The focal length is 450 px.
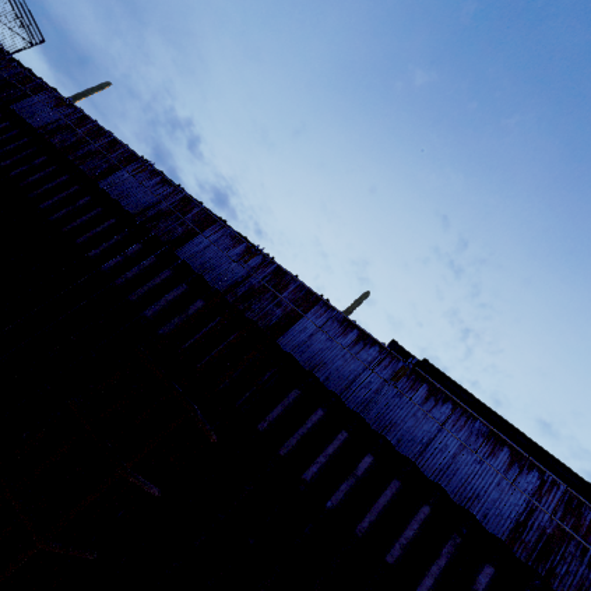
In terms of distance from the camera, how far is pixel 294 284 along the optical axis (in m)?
11.5

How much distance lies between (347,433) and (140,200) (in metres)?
9.88

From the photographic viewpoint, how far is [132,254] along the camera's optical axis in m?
9.14

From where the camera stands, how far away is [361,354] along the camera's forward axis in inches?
403

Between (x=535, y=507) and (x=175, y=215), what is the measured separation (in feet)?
36.9

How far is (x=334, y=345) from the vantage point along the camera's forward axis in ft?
34.2

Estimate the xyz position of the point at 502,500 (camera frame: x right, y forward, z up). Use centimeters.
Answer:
(390, 836, -386)

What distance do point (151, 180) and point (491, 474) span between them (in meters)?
12.1

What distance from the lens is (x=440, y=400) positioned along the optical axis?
949 cm

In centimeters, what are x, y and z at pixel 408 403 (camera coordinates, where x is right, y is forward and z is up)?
(242, 951, -227)

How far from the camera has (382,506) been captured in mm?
6246

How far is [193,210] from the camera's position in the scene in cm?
1317

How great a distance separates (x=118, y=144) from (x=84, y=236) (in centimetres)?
701

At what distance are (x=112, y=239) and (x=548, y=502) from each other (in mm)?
9896

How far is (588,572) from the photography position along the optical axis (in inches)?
301

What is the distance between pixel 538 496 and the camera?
8.34 m

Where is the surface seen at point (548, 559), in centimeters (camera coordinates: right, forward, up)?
(446, 779, -464)
